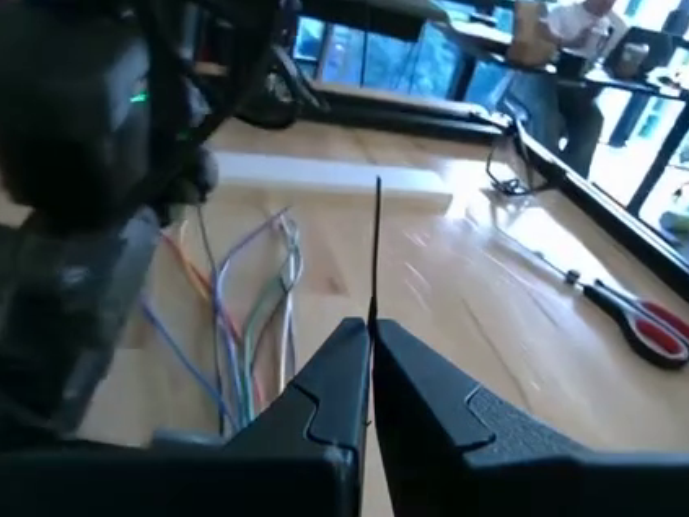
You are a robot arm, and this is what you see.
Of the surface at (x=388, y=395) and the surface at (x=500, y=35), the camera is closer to the surface at (x=388, y=395).
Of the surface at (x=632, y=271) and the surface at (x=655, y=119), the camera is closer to the surface at (x=632, y=271).
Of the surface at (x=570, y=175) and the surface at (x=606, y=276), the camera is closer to the surface at (x=606, y=276).
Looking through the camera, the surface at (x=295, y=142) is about 22.8 in away.
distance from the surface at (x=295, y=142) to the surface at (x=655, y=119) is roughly 135.3 in
